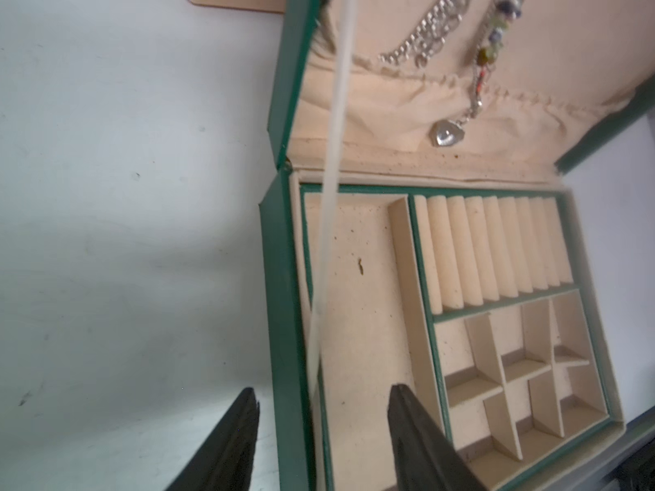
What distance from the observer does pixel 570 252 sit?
200 millimetres

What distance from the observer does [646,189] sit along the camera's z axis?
16.30 inches

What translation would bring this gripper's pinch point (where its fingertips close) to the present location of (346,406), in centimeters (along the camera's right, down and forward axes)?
(0.9, 2.1, 3.3)

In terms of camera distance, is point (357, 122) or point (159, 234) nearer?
point (357, 122)

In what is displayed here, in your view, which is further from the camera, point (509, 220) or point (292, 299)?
point (509, 220)

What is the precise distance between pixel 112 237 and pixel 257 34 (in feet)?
0.521

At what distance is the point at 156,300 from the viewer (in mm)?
147

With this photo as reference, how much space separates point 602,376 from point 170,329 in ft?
0.931

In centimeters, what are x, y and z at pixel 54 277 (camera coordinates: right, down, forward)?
(-13.1, 1.4, 13.2)

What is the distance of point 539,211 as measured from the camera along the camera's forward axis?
0.201 m

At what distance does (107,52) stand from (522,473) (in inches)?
12.56

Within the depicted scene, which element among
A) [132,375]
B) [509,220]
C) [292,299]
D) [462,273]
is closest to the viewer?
[292,299]

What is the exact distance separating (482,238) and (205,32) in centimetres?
22.1

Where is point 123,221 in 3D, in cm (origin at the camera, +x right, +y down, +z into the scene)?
(-10.9, -1.2, 14.7)

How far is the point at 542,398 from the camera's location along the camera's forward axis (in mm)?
179

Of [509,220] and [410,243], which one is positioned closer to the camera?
[410,243]

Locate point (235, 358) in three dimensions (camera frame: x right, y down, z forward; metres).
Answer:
(-0.052, 0.060, 0.157)

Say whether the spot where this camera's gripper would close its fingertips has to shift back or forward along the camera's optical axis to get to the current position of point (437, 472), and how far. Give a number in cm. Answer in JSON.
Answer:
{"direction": "back", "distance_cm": 3.5}

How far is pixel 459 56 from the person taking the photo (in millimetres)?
123

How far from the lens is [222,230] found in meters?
0.166

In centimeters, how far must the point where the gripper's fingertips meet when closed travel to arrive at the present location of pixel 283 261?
5.3

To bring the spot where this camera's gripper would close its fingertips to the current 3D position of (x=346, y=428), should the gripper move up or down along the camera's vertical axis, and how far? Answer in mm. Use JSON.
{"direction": "down", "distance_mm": 29}

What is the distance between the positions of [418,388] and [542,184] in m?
0.167

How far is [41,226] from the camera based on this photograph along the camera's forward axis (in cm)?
13.3

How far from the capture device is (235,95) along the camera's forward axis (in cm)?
18.2

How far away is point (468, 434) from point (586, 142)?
197 mm

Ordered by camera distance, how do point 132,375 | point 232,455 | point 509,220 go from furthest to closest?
point 509,220, point 132,375, point 232,455
